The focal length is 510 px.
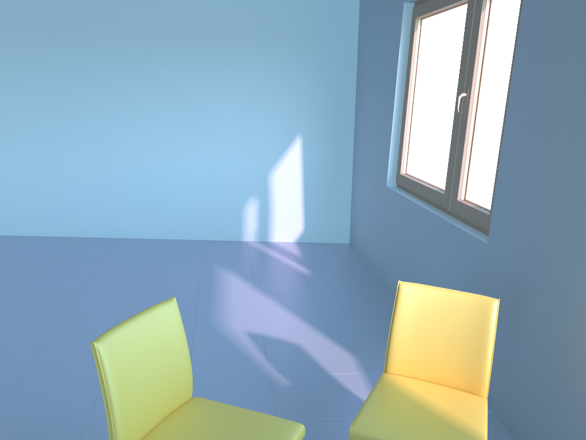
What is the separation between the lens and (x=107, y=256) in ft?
13.4

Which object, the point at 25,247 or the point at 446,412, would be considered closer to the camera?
the point at 446,412

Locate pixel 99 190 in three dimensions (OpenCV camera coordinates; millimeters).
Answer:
(-1710, -260, 4479)

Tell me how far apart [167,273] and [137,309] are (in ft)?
2.16

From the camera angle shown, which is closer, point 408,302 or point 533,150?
point 408,302

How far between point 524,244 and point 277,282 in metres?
2.00

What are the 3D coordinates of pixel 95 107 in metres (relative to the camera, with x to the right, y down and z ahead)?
(-1.69, -0.96, 4.34)

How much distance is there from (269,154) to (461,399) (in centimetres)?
322

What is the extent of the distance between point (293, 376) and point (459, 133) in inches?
60.7

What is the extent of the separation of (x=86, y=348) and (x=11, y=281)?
1.21 meters

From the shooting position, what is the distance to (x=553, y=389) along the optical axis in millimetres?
1859

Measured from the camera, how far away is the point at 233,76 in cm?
447

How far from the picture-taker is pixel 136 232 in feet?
15.1

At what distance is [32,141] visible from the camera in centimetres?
433

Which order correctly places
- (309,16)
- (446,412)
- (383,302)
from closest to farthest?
(446,412) < (383,302) < (309,16)

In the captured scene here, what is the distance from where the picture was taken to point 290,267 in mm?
4048

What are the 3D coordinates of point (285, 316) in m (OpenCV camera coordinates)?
(-0.04, 0.60, 3.14)

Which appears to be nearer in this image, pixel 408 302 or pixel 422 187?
pixel 408 302

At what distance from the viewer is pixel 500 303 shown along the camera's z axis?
2.21 m

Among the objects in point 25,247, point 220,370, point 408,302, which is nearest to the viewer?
point 408,302

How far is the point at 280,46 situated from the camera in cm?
450

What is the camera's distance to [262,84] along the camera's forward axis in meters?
4.51

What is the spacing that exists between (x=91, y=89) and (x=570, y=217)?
3858 millimetres
